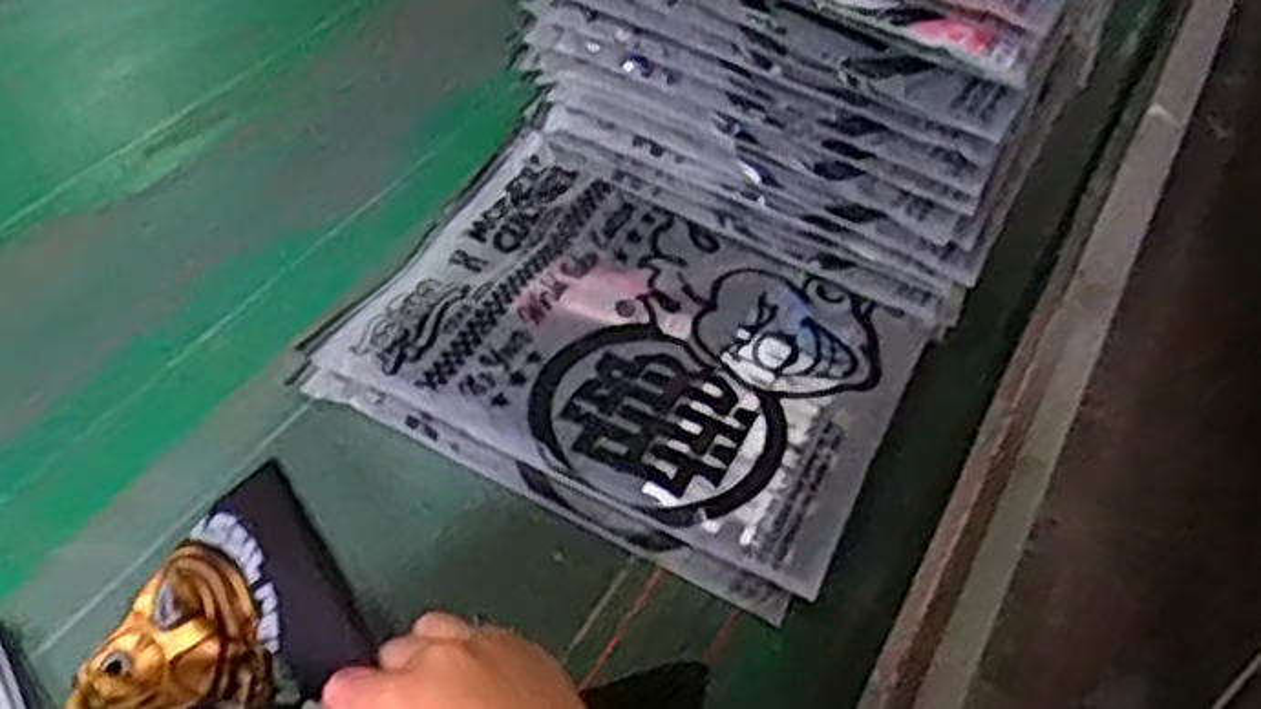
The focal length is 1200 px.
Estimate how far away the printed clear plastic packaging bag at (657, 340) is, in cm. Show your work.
Edges: (343, 319), (835, 552)
Real size ≈ 33.2 cm
Size in the image = √((835 - 343)² + (552 - 319)²) = 544 px
Distance = focal length × real size / size in the image = 1200 × 33.2 / 544 = 73.2 cm
